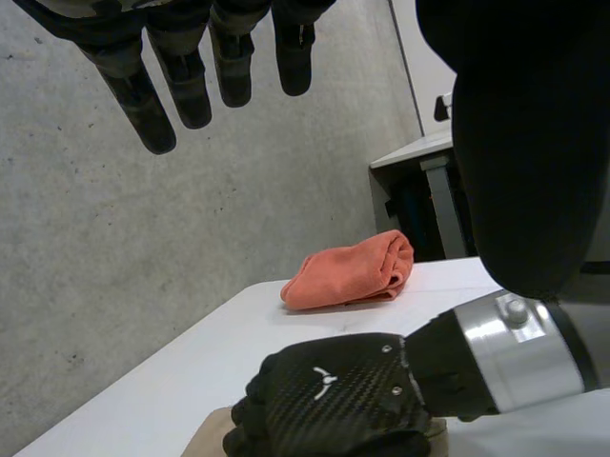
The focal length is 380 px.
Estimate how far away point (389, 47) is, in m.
2.307
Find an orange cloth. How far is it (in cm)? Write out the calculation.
Location: (353, 270)
Endpoints: (281, 297), (413, 257)
Span in the image = sqrt((413 - 281)^2 + (297 - 257)^2) = 138 px
True span ≈ 24.7 cm
Distance = focal length * true span / span in the image = 380 * 24.7 / 138 = 68.0 cm
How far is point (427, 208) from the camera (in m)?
1.889
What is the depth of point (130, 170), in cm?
74.3
